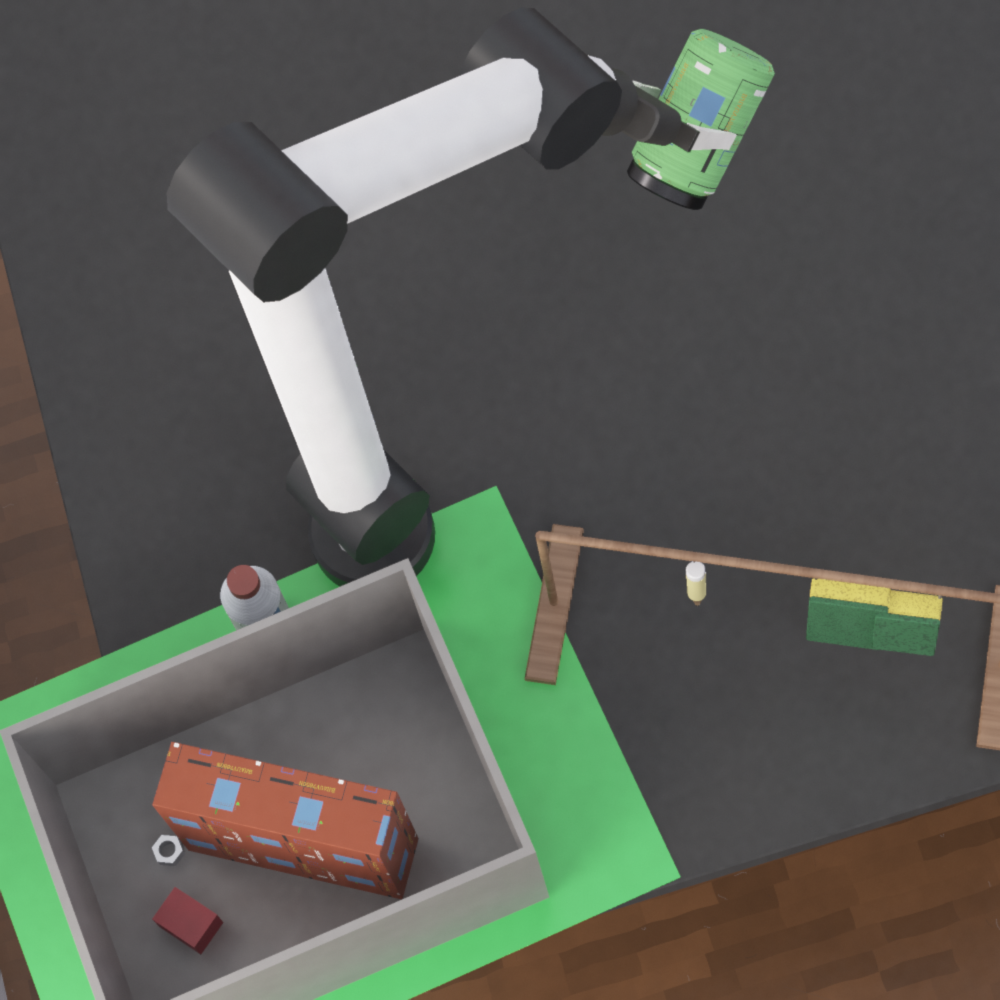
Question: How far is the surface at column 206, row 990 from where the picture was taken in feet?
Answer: 7.5

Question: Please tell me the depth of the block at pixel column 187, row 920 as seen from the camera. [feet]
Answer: 8.0

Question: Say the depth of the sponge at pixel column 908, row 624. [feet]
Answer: 7.7

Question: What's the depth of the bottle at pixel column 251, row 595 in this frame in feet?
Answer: 8.1

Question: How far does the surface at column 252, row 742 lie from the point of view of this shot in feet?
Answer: 8.3

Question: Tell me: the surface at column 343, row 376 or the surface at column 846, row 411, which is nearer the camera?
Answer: surface at column 343, row 376

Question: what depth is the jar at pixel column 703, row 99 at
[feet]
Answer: 7.9

